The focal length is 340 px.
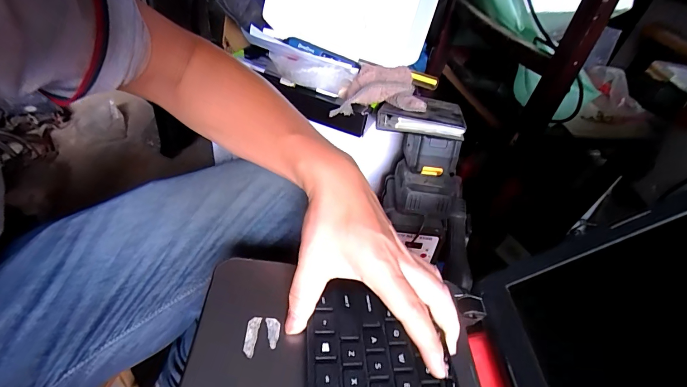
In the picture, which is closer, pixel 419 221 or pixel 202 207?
pixel 202 207

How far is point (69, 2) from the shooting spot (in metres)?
0.215

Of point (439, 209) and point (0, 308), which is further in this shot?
point (439, 209)

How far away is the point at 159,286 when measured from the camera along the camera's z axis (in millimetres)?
339

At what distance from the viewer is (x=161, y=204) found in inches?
14.41

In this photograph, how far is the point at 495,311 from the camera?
1.001 feet

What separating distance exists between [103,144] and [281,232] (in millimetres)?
867

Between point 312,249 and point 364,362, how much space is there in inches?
3.43

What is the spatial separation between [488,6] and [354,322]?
2.289 feet

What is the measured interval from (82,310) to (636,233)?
0.467 meters

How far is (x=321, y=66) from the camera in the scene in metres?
0.596

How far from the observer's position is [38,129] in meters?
0.893

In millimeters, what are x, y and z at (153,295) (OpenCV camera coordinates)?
(-185, 99, 337)

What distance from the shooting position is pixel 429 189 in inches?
22.00

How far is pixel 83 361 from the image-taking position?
1.013 ft

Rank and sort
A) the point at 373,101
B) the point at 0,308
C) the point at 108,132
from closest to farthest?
the point at 0,308 → the point at 373,101 → the point at 108,132

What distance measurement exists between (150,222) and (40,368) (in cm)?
14.4

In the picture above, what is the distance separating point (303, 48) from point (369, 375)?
0.581 m

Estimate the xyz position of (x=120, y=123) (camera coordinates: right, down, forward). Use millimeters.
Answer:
(-659, -207, 1020)

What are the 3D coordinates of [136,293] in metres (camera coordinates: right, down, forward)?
(-0.197, 0.095, 0.329)

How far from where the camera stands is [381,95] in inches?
21.67

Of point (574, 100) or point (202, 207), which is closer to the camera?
point (202, 207)

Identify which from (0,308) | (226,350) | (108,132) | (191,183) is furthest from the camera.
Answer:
(108,132)
